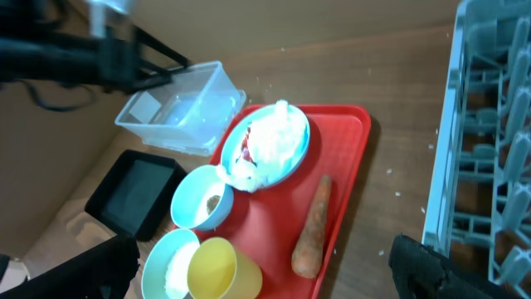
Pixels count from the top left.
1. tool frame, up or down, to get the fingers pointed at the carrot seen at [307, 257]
down
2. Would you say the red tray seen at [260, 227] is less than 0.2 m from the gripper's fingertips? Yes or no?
No
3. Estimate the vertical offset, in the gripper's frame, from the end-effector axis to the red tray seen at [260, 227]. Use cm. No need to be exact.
22 down
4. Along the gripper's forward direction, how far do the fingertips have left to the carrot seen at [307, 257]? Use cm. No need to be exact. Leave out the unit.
17
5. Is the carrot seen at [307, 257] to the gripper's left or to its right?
right
